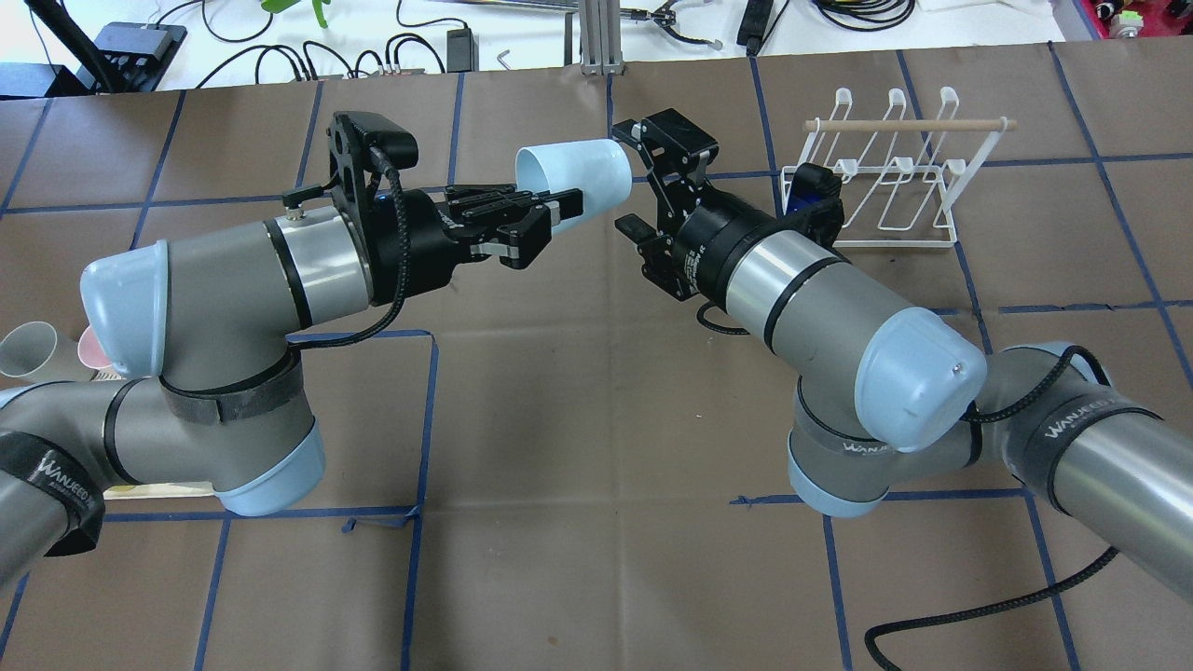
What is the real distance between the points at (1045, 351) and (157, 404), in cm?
61.3
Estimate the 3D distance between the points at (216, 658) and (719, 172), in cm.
89.9
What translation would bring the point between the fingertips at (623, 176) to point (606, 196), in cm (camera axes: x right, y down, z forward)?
-1.5, 1.9, -0.9
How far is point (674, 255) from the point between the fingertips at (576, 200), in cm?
11.0
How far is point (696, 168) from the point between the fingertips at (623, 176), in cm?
11.2
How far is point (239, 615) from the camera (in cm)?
76.0
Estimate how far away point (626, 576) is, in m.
0.748
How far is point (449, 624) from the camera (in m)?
0.742
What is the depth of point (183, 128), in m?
1.085
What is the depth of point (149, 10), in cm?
131.0
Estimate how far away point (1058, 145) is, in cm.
96.4
